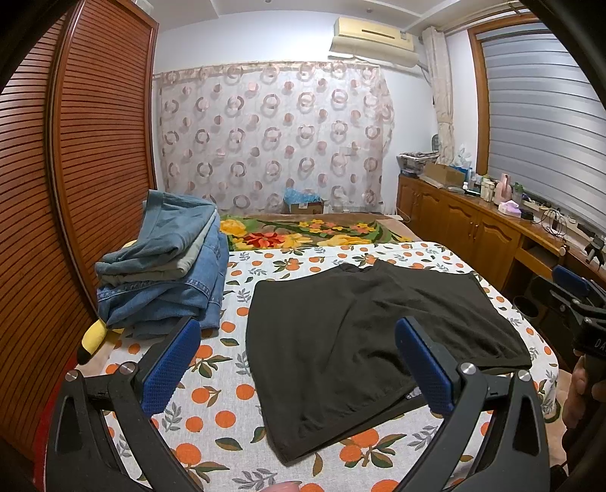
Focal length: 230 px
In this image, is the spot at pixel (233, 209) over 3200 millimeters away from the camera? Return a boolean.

false

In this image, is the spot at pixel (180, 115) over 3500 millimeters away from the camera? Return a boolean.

false

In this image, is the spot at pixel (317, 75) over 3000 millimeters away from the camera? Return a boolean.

false

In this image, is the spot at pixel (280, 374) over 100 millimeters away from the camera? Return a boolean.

true

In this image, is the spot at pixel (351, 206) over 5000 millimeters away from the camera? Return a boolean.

false

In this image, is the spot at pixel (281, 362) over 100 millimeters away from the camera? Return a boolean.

true

